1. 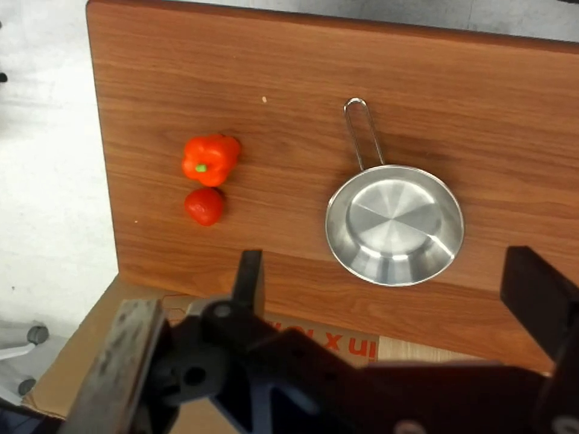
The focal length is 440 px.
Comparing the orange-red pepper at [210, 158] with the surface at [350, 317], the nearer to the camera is the orange-red pepper at [210, 158].
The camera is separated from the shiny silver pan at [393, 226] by forty-six centimetres.
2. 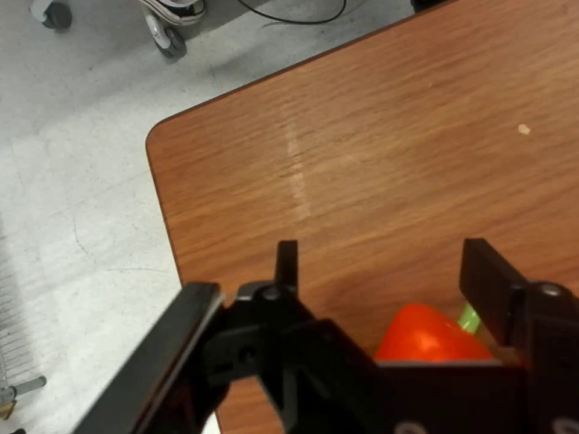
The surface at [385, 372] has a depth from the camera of nine centimetres.
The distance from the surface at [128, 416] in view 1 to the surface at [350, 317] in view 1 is forty-seven centimetres.
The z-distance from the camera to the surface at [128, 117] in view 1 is forty-eight centimetres.
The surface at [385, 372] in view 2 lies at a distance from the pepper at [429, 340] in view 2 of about nine centimetres.
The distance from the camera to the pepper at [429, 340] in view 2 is seventeen centimetres.
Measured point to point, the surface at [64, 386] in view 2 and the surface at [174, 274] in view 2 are thirty-nine centimetres apart.
